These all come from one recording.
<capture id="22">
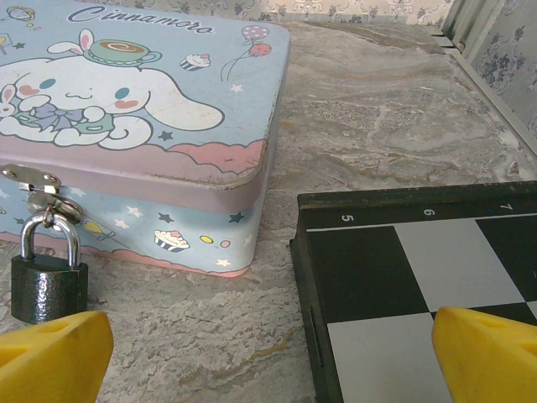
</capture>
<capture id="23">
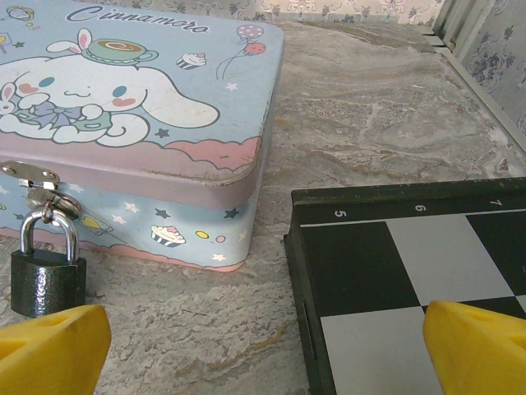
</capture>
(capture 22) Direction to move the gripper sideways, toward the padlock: left.
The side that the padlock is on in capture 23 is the left.
